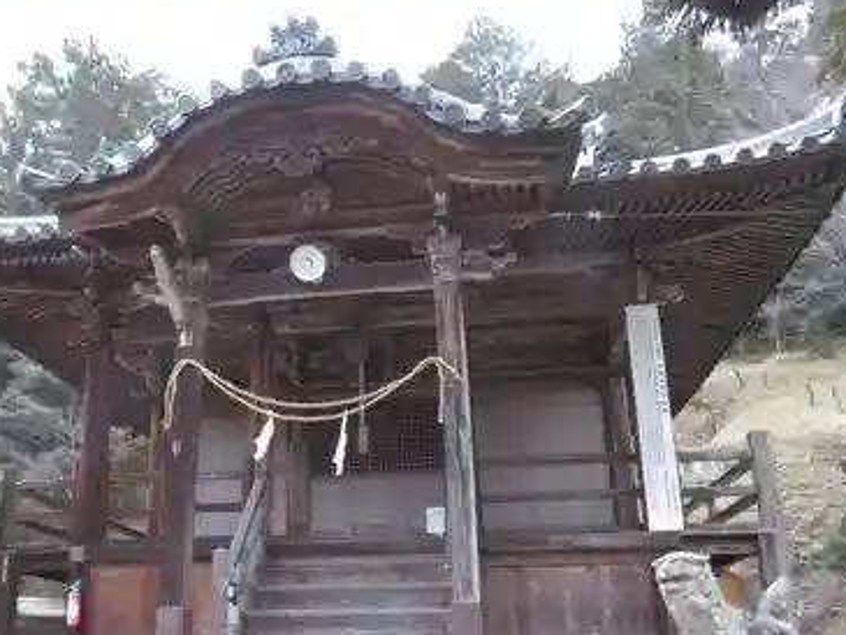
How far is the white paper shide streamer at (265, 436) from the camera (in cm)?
777.0
